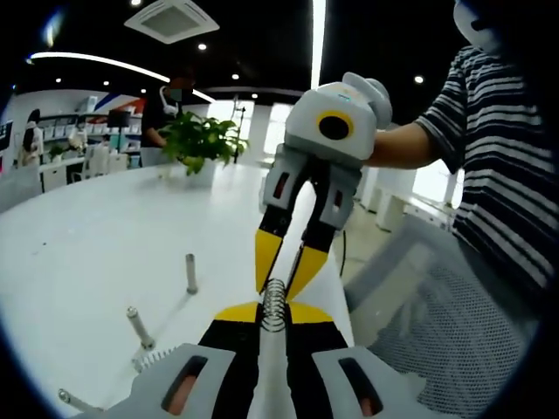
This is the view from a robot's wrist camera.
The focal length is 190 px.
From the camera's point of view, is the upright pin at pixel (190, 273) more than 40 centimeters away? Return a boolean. false
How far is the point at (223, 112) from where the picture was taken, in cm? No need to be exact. about 451 centimeters
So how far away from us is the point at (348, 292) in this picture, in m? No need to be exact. about 0.28 meters
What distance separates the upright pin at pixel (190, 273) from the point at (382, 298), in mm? about 277 millimeters
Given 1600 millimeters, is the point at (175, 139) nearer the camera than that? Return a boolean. true
